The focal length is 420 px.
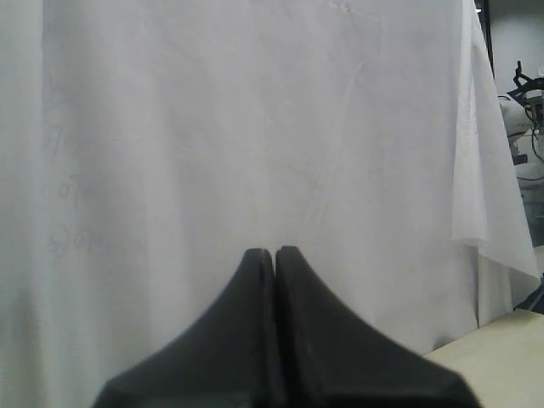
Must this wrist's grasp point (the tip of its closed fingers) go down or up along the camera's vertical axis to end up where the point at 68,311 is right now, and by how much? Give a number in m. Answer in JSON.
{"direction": "down", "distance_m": 0.147}

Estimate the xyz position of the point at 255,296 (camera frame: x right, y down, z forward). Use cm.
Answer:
(-0.3, 2.3, 8.7)

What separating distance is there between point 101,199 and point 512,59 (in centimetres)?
410.9

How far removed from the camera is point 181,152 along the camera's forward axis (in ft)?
2.269

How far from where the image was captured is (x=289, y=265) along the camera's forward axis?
0.102 m

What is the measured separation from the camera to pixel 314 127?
33.29 inches

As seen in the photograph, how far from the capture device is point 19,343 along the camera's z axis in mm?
555

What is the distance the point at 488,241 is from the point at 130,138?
94.6 centimetres

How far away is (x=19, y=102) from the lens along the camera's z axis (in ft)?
1.837

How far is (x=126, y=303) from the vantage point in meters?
0.643

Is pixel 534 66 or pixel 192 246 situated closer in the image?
pixel 192 246

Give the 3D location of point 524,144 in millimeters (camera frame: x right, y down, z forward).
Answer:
(1664, -263, 2774)

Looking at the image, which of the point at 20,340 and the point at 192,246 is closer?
the point at 20,340

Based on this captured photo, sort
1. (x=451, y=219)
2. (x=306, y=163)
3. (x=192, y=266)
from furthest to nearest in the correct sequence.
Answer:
(x=451, y=219) > (x=306, y=163) > (x=192, y=266)

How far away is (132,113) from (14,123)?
0.515 ft

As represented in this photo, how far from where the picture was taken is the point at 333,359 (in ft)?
0.203

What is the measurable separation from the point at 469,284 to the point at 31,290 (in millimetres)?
1028

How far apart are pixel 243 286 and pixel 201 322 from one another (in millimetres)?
16

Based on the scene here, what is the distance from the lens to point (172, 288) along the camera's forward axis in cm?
68.1

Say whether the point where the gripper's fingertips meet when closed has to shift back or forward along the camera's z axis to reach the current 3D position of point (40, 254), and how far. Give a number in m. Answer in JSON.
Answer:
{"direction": "forward", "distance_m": 0.450}

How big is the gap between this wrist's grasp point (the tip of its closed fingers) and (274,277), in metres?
0.019

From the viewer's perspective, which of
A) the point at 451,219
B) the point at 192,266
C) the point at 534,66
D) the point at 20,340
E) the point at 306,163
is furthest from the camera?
the point at 534,66

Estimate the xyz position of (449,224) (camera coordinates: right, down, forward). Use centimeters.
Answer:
(46.1, 10.3, 108.5)

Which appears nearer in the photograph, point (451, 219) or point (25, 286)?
point (25, 286)

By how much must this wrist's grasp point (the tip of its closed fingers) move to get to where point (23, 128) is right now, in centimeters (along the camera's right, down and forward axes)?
(-32.9, -10.6, 44.1)

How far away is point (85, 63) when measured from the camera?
0.615 meters

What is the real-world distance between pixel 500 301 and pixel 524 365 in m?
0.296
